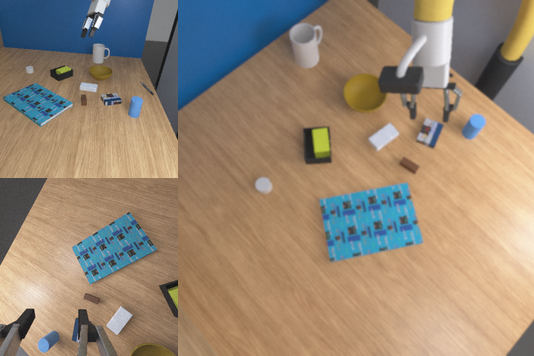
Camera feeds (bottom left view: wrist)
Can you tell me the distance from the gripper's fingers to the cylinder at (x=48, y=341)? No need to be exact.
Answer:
28 cm.
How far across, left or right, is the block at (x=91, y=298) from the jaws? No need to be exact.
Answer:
7 cm right.
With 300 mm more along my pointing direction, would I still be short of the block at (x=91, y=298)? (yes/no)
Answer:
No.
